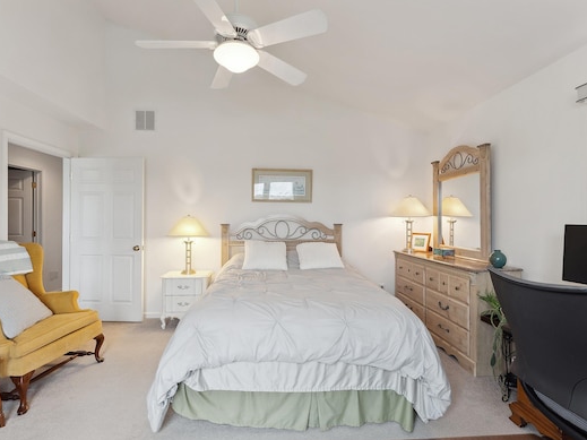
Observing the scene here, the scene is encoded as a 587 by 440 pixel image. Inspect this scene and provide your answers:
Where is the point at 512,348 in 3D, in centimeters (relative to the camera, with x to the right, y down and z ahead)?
(183, 108, 270)

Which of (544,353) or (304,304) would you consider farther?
(304,304)

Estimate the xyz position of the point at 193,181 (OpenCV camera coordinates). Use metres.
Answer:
(-1.37, -0.53, 4.31)

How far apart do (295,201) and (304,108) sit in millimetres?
1324

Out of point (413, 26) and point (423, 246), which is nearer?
point (413, 26)

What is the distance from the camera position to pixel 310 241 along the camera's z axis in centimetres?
433

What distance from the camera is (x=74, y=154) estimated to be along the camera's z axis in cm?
409

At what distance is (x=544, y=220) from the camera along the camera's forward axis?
2632mm

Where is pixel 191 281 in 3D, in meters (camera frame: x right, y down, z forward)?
(-1.25, 0.75, 3.86)

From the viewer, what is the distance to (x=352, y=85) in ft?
12.6

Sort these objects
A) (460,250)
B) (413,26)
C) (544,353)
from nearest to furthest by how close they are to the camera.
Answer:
(544,353) → (413,26) → (460,250)

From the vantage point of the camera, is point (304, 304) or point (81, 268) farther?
point (81, 268)

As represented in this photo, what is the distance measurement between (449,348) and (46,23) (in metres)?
5.16

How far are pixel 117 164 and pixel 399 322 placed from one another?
3.84 m

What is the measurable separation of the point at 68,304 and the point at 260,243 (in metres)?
2.02

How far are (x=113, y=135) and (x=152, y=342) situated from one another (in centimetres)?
276

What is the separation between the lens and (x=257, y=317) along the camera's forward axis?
2.07 m

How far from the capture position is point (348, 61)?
336cm

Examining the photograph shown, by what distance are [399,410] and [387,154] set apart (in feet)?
11.0

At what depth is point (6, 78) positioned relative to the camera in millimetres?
2626

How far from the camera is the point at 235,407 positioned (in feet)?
6.70

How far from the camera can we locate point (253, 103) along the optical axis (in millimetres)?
4352

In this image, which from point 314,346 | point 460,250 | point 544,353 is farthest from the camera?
point 460,250
